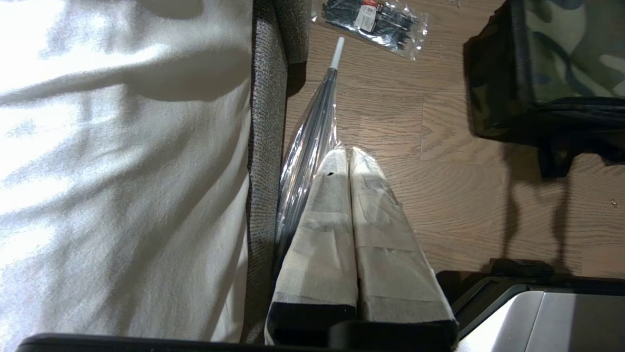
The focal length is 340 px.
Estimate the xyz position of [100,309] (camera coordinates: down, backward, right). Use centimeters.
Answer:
(5.1, -12.9, -8.1)

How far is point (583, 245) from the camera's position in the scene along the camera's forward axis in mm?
643

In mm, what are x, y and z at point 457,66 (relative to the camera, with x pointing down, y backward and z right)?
(-217, -673, 287)

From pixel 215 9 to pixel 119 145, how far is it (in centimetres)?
12.3

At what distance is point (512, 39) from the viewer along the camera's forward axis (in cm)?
50.9

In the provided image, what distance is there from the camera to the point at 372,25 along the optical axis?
2.228 feet

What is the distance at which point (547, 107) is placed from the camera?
1.629 ft

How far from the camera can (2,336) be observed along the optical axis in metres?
0.10

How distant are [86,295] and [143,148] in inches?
2.44

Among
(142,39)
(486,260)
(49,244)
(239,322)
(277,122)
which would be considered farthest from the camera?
(486,260)

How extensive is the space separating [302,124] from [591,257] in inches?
23.98

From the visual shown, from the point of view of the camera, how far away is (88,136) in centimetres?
12.5

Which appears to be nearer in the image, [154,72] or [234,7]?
[154,72]

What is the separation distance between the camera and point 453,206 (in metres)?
0.65

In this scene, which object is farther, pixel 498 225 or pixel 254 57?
pixel 498 225

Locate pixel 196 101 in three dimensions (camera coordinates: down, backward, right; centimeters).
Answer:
(-4.4, -19.9, -6.8)

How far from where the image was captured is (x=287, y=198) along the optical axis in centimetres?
63.1

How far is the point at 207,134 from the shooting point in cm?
21.1

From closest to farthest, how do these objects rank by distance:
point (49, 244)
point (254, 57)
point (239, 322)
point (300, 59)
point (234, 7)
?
point (49, 244) < point (234, 7) < point (239, 322) < point (254, 57) < point (300, 59)

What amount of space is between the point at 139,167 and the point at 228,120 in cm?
10.7

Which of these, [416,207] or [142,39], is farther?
[416,207]

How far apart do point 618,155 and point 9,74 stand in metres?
0.84

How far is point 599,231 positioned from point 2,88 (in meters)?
0.85
